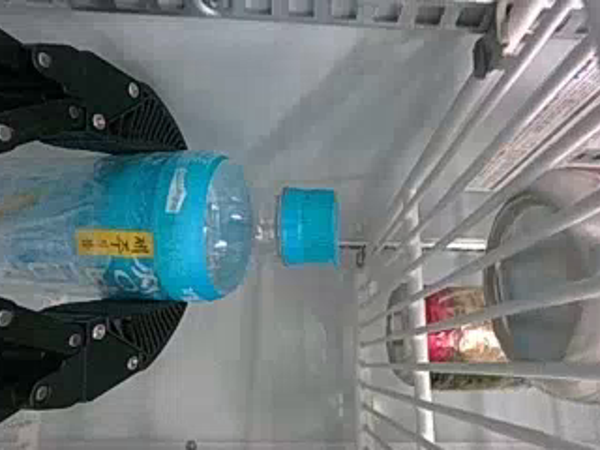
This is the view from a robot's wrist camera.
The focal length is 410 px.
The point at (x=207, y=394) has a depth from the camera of 15.2 inches.
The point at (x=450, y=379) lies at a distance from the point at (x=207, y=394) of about 9.4 inches.
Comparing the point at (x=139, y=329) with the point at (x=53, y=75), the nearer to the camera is the point at (x=53, y=75).
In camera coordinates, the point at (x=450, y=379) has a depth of 9.4 inches.
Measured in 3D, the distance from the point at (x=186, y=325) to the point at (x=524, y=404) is 13.4 inches.
